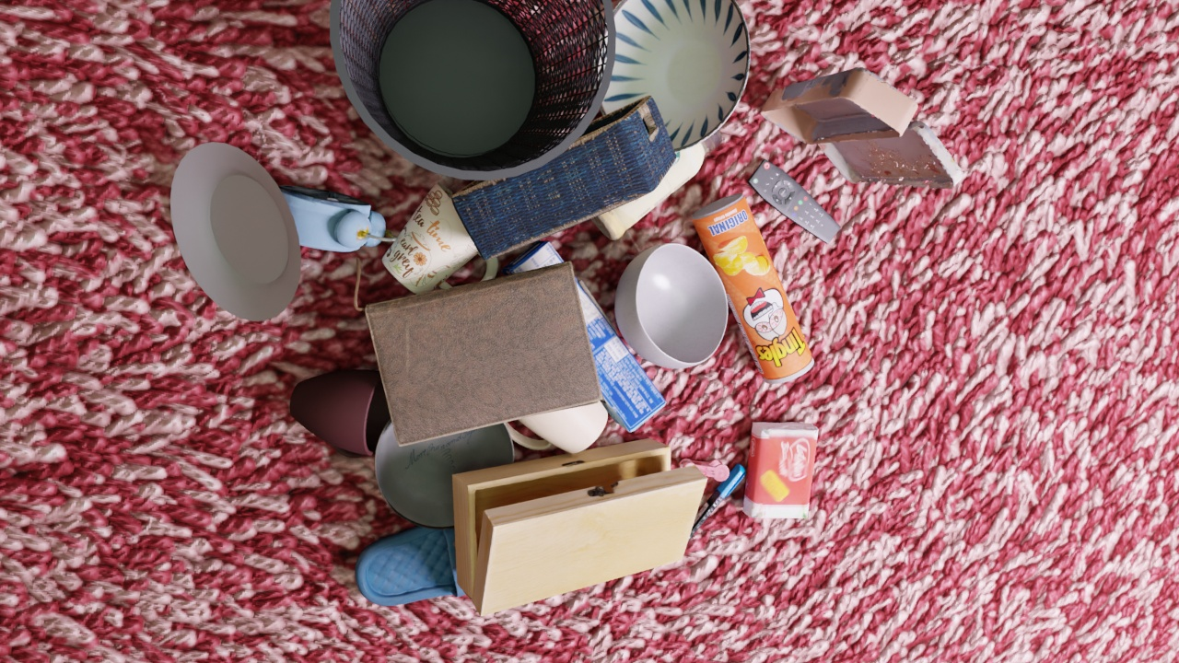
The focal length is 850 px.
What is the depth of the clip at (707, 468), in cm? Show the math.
Edge pixels: (682, 459), (727, 478)
Physical size ≈ 5.7 cm
Size in pixels = √((727 - 682)² + (478 - 459)²) = 49 px
Depth = focal length × physical size / size in pixels = 850 × 5.7 / 49 = 98.9 cm
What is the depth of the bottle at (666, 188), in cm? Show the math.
Edge pixels: (601, 232), (721, 137)
Physical size ≈ 16.4 cm
Size in pixels = √((721 - 601)² + (232 - 137)²) = 153 px
Depth = focal length × physical size / size in pixels = 850 × 16.4 / 153 = 91.1 cm
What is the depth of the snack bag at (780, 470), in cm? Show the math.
Edge pixels: (780, 422), (780, 518)
Physical size ≈ 11.4 cm
Size in pixels = 518 - 422 = 96 px
Depth = focal length × physical size / size in pixels = 850 × 11.4 / 96 = 100.9 cm
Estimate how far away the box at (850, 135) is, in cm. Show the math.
Edge pixels: (806, 80), (951, 187)
Physical size ≈ 18.5 cm
Size in pixels = √((951 - 806)² + (187 - 80)²) = 180 px
Depth = focal length × physical size / size in pixels = 850 × 18.5 / 180 = 87.4 cm
